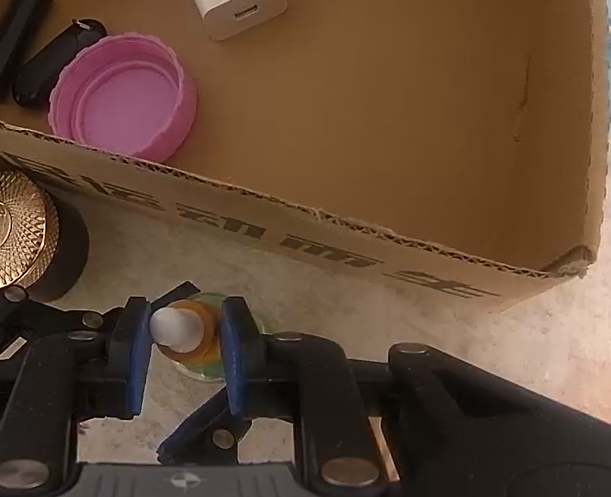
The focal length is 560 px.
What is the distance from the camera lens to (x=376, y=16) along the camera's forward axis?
26.2cm

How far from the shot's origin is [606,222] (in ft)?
0.754

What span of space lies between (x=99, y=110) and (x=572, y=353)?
0.248m

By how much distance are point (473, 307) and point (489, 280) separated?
8.1cm

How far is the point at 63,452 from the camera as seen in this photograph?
0.060 m

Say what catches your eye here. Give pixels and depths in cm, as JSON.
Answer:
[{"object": "bench", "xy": [531, 364], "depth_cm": 22.1}]

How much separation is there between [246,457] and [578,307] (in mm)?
152

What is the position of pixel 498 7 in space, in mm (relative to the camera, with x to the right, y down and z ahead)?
(103, -117, 257)

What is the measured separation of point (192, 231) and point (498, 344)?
0.143m

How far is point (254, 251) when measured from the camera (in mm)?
244

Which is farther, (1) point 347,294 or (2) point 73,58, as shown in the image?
(2) point 73,58

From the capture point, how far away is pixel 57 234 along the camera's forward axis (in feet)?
0.719

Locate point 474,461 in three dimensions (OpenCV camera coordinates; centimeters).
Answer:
(2.2, 2.6, 6.4)

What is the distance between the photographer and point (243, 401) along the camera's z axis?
0.095 meters

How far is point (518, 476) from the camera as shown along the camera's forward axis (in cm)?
6.1

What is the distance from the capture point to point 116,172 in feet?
0.529

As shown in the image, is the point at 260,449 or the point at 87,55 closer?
the point at 260,449
